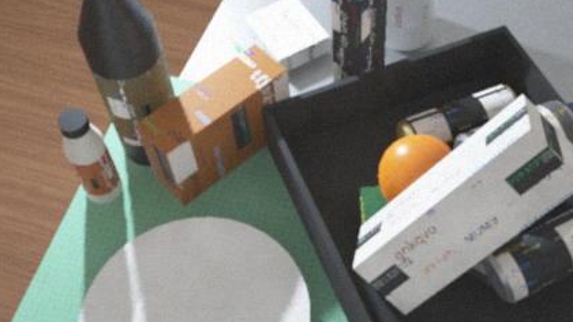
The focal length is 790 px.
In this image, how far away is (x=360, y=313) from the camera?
2.321 ft

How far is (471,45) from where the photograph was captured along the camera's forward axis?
89.6 cm

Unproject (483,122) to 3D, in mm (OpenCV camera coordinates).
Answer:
(217, -43, 856)

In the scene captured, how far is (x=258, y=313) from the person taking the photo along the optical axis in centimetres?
79.2

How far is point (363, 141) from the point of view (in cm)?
90.8

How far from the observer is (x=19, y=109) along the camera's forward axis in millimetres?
1865

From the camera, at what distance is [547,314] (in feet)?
2.522

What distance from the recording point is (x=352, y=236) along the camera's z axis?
83.6 centimetres

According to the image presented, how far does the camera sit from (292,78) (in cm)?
97.7

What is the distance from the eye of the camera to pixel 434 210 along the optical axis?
662mm
